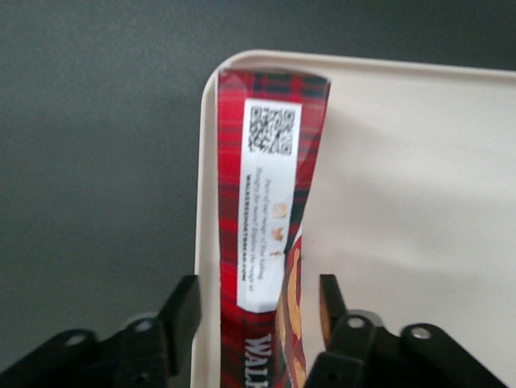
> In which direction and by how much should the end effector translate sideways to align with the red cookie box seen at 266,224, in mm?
right by 6
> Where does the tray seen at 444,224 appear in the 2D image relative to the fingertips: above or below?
Above
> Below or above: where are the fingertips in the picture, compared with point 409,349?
Above
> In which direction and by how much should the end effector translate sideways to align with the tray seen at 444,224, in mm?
right by 122
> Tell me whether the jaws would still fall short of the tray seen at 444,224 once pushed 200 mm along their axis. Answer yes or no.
No
